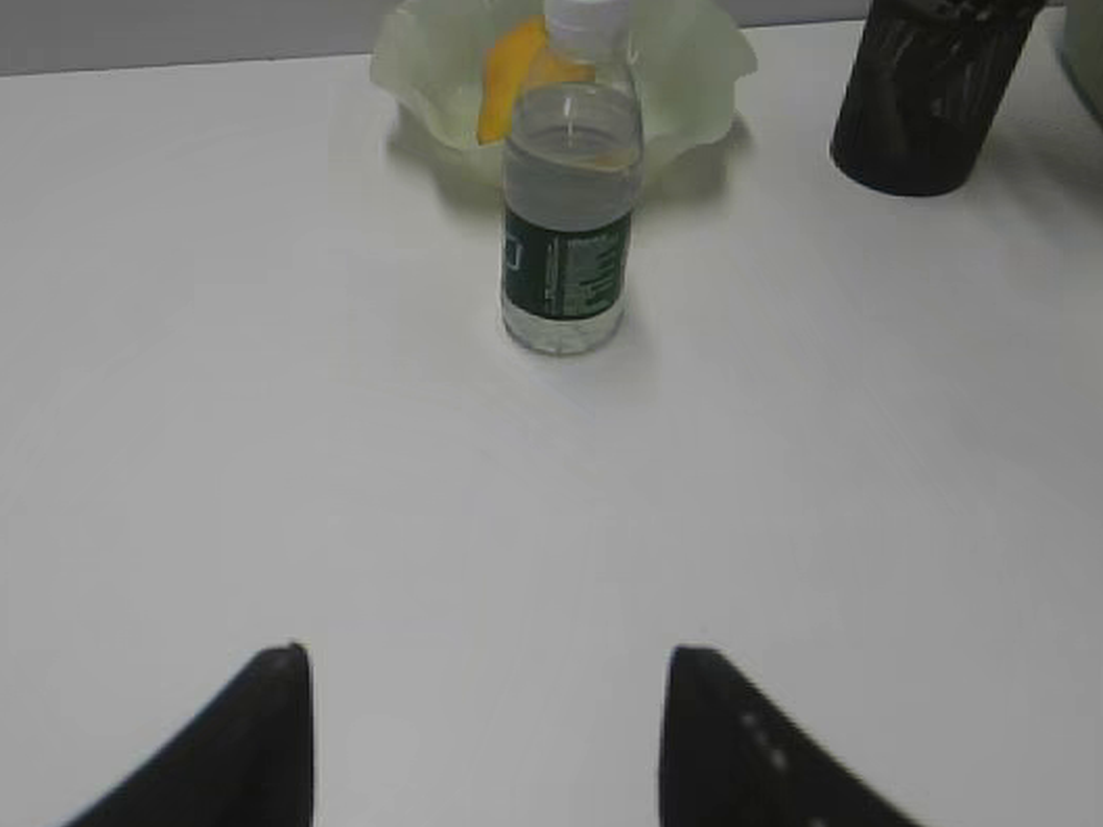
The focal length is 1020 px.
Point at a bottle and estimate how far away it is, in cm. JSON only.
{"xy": [575, 138], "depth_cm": 41.4}
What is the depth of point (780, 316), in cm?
50.9
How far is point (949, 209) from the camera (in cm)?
56.3
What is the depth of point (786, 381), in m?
0.480
